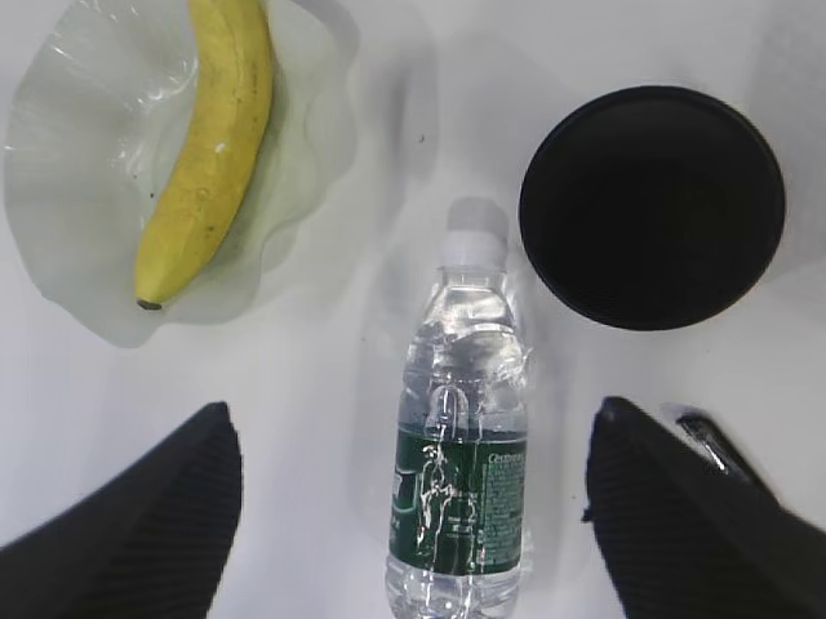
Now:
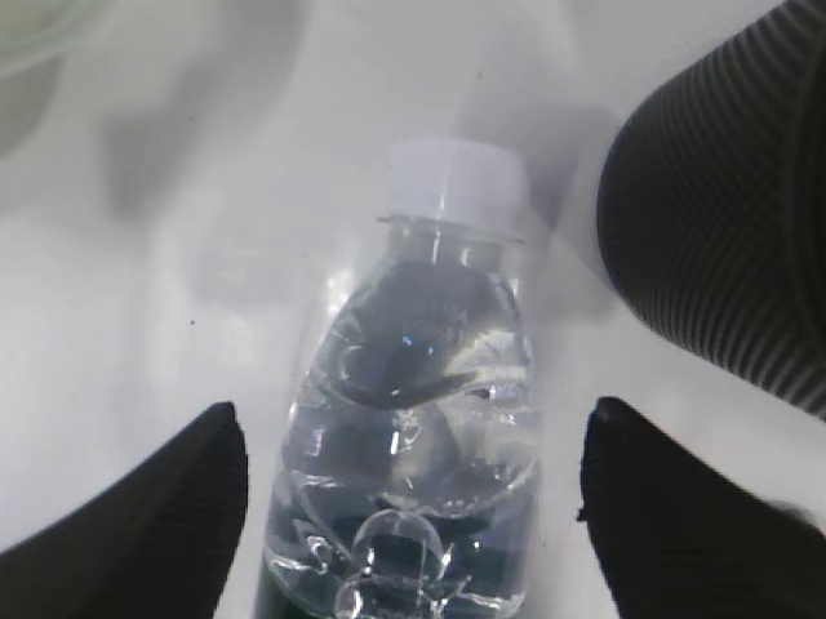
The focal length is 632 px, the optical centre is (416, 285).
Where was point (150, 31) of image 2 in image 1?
[338, 204]
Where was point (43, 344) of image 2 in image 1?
[295, 359]
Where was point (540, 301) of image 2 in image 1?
[535, 308]
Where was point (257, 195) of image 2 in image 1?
[390, 272]
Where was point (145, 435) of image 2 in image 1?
[344, 401]
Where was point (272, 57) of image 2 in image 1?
[393, 206]
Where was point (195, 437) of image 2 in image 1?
on the gripper
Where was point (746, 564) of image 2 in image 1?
on the gripper
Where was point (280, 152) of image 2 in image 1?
[399, 250]
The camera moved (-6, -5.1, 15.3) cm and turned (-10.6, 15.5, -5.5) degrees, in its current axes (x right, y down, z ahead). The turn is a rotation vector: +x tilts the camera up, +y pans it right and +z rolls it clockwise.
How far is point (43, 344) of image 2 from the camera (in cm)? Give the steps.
Same point in image 1: (295, 359)
Lens distortion: small
Corrected for the turn = (295, 359) rotated by (10.6, -15.5, 5.5) degrees = (102, 221)
Parallax in y = 221 − 344 = -123 px
Pixels from centre = 221 − 285 = -64 px
Depth = (focal length × move down − pixels from centre × move ahead) / parallax = (632 × (-5.1) − (-64) × 15.3) / (-123) = (-3223.2 − (-979.2)) / (-123) = -2244 / (-123) = 18.2 cm
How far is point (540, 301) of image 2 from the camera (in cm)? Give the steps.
Same point in image 1: (535, 308)
Lens distortion: small
Corrected for the turn = (535, 308) rotated by (10.6, -15.5, 5.5) degrees = (366, 193)
Parallax in x = 366 − 540 = -174 px
Pixels from centre = 366 − 416 = -50 px
Depth = (focal length × move right − pixels from centre × move ahead) / parallax = (632 × (-6) − (-50) × 15.3) / (-174) = (-3792 − (-765)) / (-174) = -3027 / (-174) = 17.4 cm
